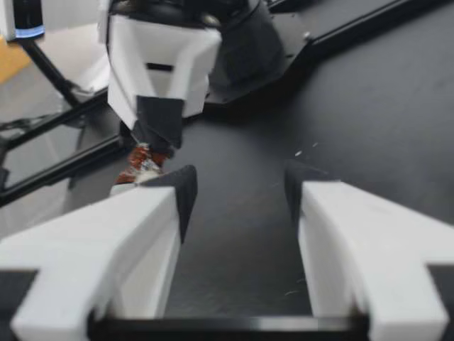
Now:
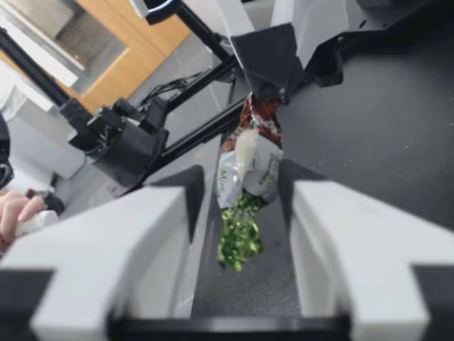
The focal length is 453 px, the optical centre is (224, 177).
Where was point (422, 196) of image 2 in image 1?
[256, 235]
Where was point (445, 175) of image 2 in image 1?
[273, 220]
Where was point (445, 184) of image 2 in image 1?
[273, 226]
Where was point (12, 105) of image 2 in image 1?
out of view
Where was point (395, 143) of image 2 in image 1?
[236, 192]
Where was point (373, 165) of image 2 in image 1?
[218, 209]
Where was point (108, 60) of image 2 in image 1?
out of view
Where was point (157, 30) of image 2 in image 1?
out of view
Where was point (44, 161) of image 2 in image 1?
out of view
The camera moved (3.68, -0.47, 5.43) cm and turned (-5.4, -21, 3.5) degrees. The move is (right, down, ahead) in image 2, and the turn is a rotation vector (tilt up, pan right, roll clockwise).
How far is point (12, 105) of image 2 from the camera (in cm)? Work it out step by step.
In image 1: out of view, so can't triangulate
Depth by eye ~ 344.7 cm
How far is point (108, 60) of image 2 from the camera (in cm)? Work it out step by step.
In image 1: out of view, so can't triangulate
Depth by eye ~ 366.9 cm
